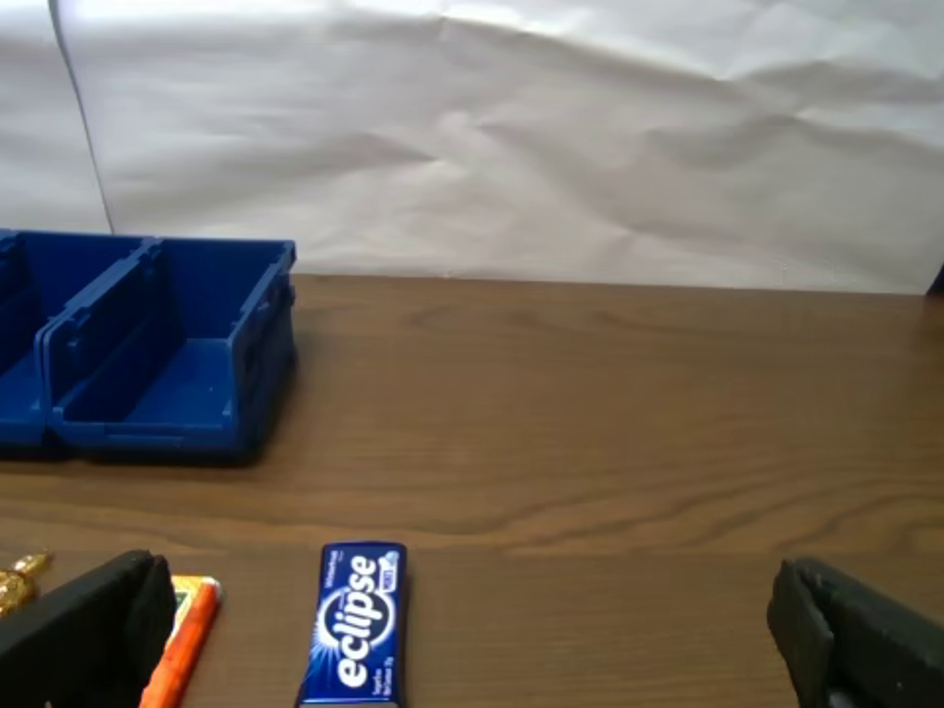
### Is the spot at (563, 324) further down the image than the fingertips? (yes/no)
no

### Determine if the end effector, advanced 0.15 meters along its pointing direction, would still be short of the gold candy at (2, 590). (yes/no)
no

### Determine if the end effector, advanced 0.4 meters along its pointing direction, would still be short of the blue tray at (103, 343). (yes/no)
no

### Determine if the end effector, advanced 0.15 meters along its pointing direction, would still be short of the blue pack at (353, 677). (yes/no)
no

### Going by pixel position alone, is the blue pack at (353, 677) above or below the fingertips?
below

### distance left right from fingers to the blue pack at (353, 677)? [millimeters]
left 49

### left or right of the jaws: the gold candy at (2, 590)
left

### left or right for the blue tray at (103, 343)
left

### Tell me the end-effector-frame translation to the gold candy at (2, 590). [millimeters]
left 206, down 142, forward 117

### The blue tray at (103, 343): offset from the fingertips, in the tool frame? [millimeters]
left 225, down 96, forward 259

